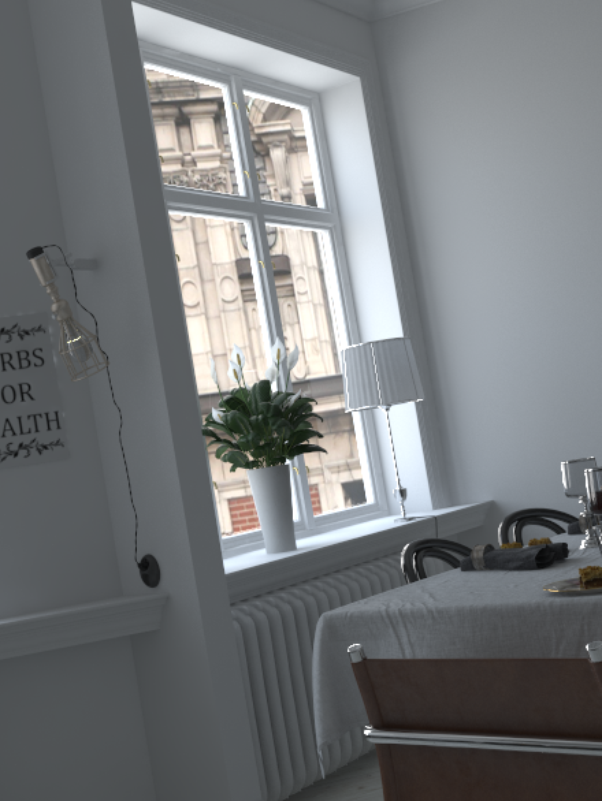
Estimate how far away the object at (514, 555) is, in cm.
274.6
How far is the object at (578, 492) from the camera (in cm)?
293.6
